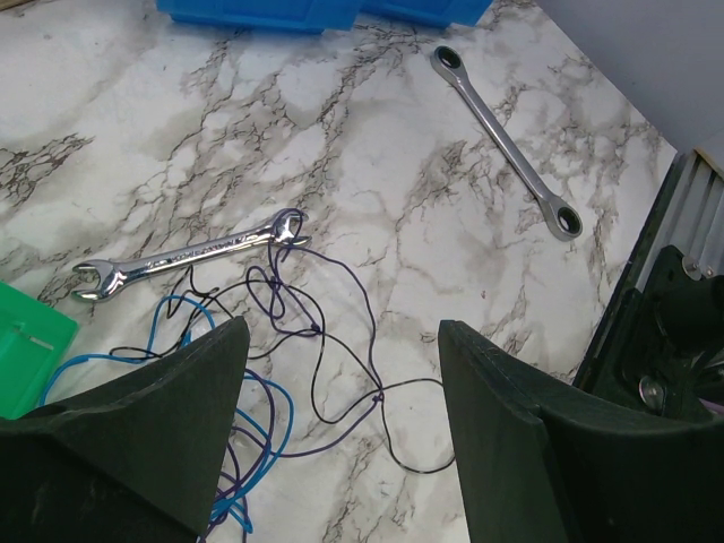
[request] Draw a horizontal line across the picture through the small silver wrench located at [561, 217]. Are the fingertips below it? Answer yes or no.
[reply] Yes.
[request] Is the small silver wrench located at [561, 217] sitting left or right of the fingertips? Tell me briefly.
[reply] Should be right.
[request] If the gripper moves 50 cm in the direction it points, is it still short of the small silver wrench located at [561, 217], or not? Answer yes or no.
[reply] no
